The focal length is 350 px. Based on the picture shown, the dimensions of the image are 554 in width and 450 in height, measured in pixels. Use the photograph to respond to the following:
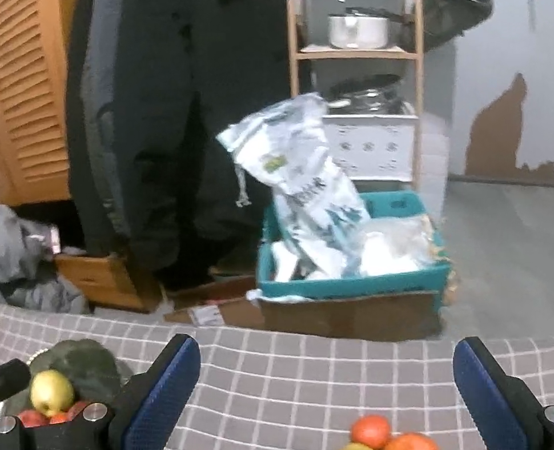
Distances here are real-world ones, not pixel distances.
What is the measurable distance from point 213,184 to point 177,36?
32.5cm

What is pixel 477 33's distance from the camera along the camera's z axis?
3.962ft

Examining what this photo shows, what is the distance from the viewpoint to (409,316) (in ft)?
2.107

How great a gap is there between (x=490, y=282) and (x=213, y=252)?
0.894 metres

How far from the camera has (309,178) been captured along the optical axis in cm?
71.0

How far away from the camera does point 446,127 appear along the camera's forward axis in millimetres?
1038

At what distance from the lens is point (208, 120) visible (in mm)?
665

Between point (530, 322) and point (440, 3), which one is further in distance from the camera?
point (530, 322)

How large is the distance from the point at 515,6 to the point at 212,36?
1.385 meters

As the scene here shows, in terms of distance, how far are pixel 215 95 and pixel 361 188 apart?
419mm

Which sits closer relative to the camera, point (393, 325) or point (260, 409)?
point (260, 409)

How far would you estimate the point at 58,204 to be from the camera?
42.34 inches

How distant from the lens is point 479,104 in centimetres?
138.3

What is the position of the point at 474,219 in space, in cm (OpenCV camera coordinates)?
(81.9, -3.2, 131.1)

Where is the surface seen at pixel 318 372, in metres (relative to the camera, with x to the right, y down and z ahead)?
(0.050, 0.190, 0.424)

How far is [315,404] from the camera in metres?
0.392

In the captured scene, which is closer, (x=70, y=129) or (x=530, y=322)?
(x=70, y=129)

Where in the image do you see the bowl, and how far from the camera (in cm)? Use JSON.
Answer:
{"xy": [79, 358], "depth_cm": 47.4}
